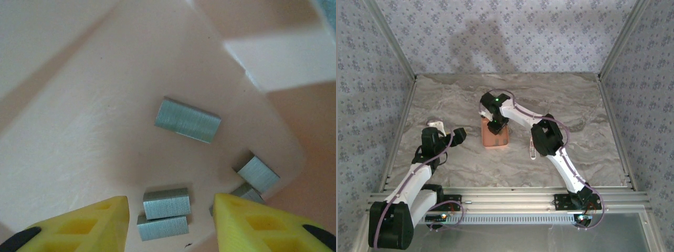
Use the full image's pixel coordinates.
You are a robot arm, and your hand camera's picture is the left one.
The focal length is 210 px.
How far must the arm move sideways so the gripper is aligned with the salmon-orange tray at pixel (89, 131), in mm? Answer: 38 millimeters left.
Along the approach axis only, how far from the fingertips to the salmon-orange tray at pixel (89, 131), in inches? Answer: 0.7 inches.
